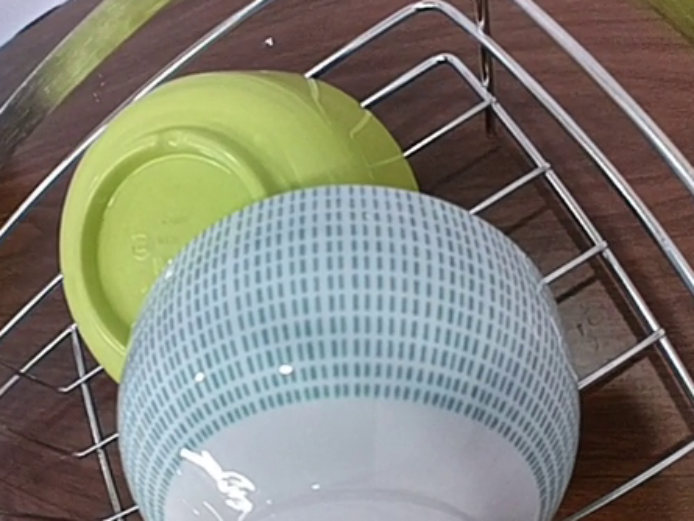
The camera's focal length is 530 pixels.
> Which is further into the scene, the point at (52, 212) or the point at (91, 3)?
point at (91, 3)
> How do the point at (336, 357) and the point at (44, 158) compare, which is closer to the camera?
point at (336, 357)
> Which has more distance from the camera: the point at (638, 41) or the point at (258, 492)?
point at (638, 41)
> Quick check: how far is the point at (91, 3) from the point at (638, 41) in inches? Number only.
15.9
